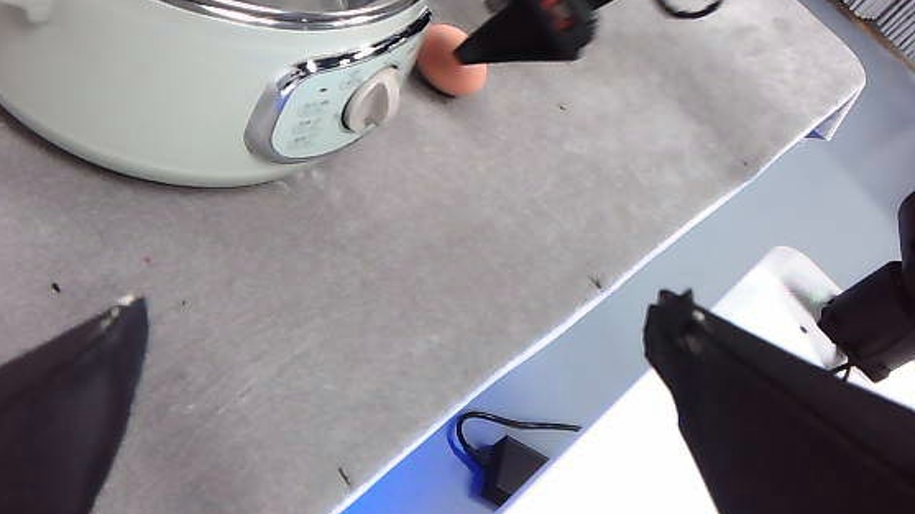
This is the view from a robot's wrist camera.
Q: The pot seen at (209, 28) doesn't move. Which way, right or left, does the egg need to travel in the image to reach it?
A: Left.
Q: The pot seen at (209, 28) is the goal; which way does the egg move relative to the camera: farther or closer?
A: Closer.
